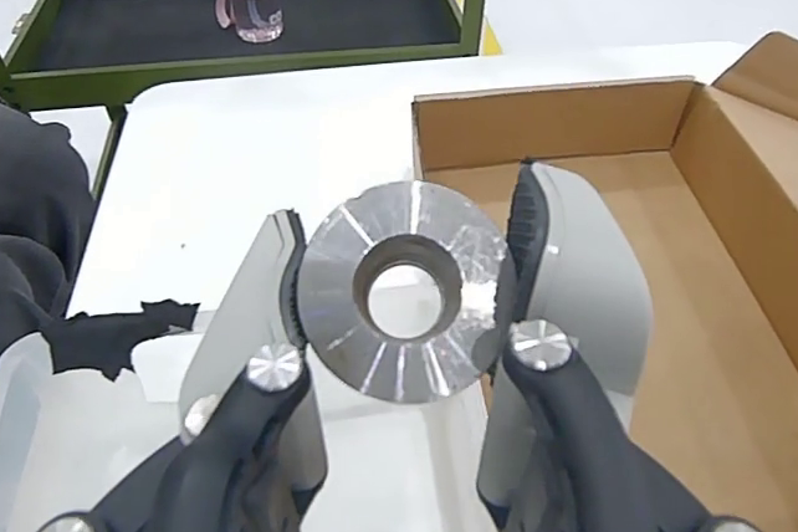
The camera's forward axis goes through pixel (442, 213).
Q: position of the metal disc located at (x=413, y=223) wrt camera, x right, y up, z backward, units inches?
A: (-0.2, -0.1, -4.5)
